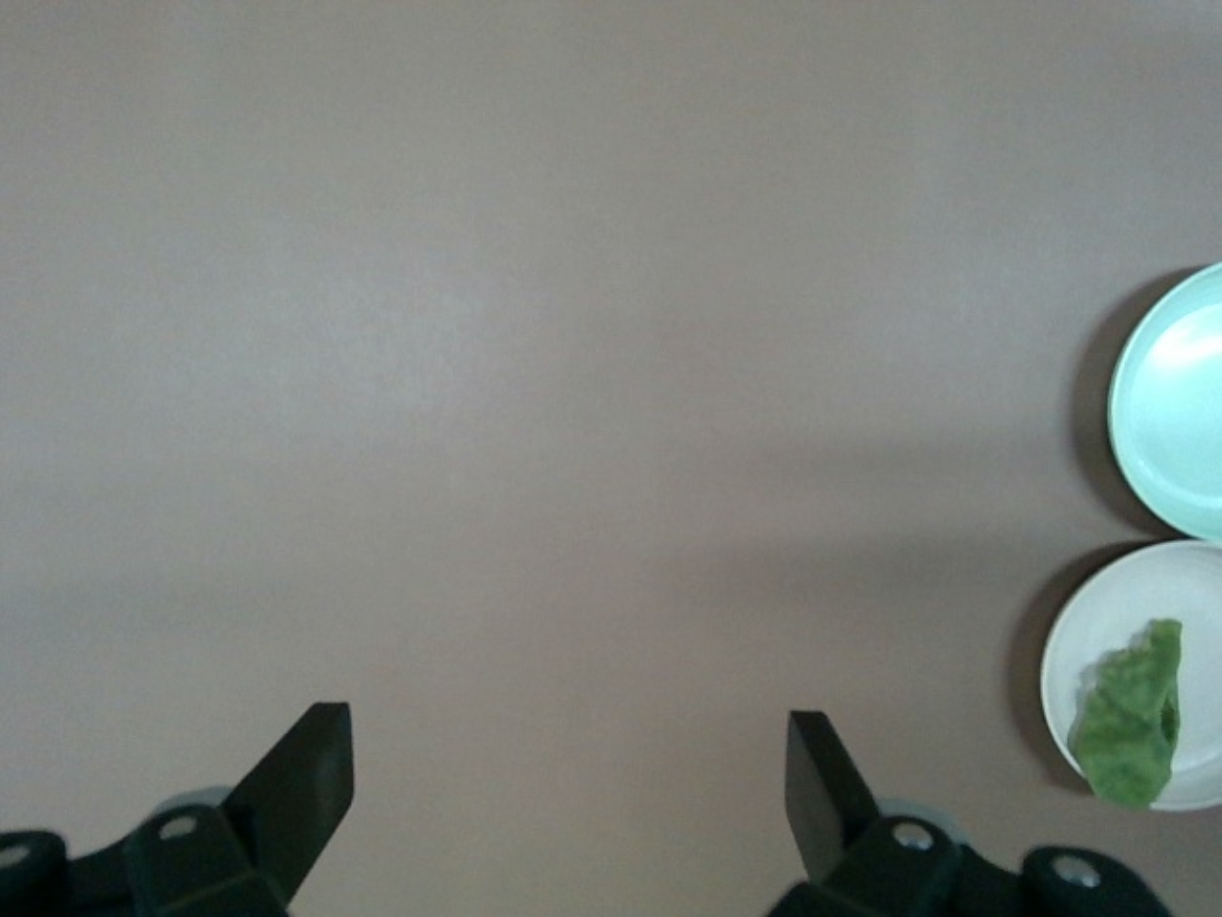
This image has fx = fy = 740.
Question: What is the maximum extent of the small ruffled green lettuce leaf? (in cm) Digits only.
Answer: 12.0

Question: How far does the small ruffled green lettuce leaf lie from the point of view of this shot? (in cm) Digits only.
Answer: 51.6

